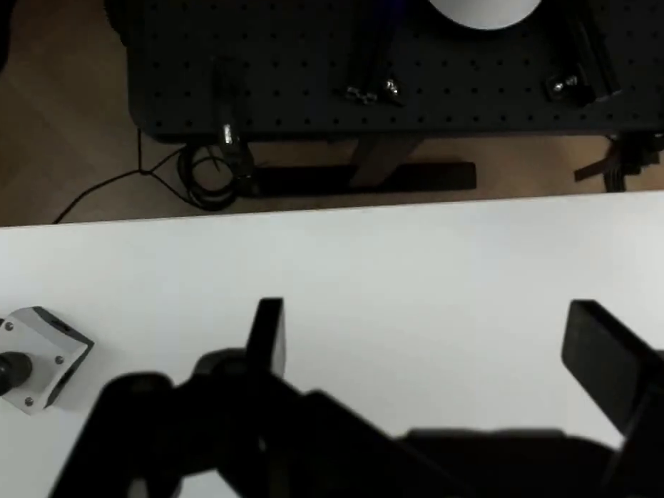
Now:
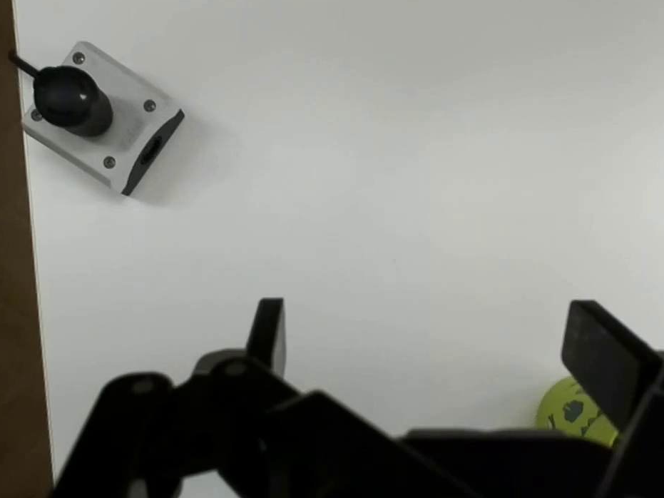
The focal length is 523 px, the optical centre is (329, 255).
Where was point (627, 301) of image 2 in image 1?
hidden
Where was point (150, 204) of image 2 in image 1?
[67, 409]
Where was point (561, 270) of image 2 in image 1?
hidden
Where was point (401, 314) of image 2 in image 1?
hidden
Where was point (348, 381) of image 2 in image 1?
out of view
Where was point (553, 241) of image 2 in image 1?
hidden
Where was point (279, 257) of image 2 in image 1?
hidden
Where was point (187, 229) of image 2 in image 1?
hidden
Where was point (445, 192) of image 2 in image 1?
hidden
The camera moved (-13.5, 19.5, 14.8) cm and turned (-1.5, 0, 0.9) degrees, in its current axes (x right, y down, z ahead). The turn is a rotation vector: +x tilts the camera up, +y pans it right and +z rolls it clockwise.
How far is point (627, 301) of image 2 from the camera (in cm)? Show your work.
Same point in image 1: hidden, so can't triangulate
Depth by eye ≈ 45.0 cm
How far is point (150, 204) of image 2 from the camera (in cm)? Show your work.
Same point in image 1: (67, 409)
Lens distortion: small
With the camera's turn undone = (67, 409) rotated by (1.5, 0, -0.9) degrees = (71, 398)
Parallax in y = 398 − 204 = 194 px
Pixels from centre = 398 − 255 = 143 px
Depth = (focal length × move down − pixels from centre × move ahead) / parallax = (523 × 19.5 − 143 × 14.8) / 194 = (10198.5 − 2116.4) / 194 = 8082.1 / 194 = 41.7 cm
